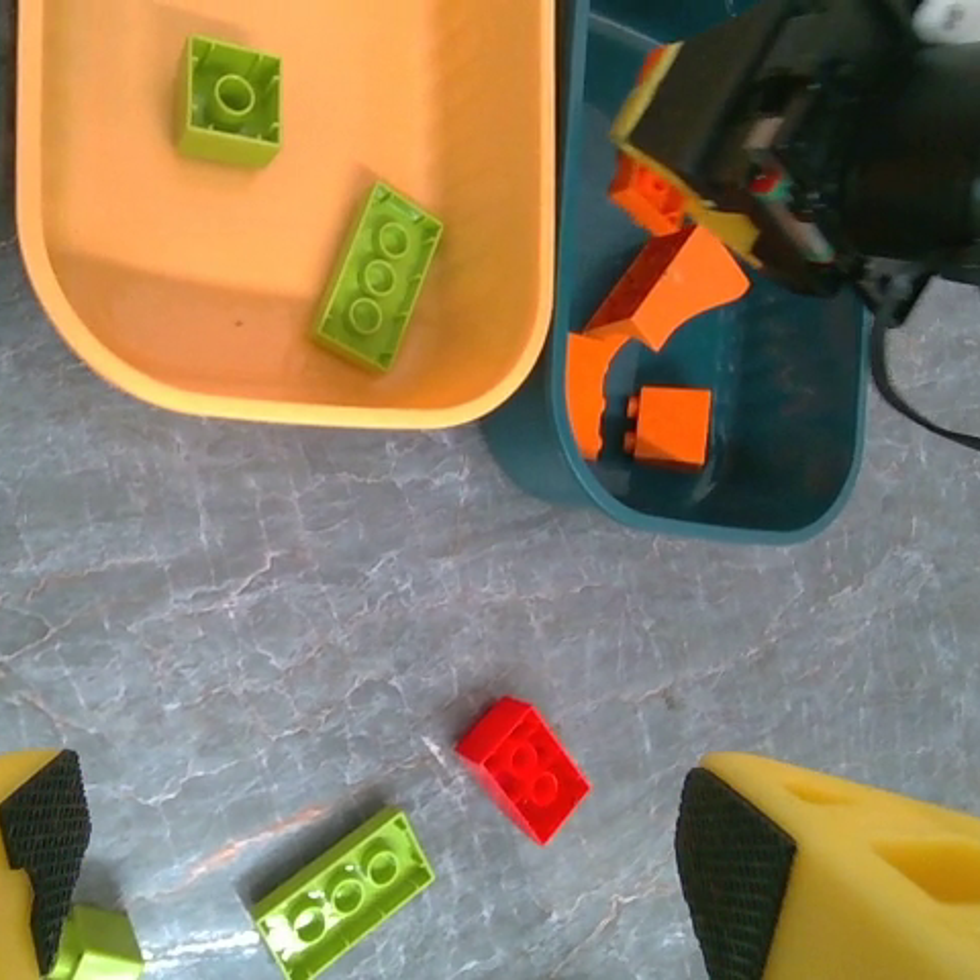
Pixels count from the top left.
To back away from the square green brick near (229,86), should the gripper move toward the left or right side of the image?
right
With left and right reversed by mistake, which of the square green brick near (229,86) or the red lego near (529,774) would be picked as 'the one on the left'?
the red lego
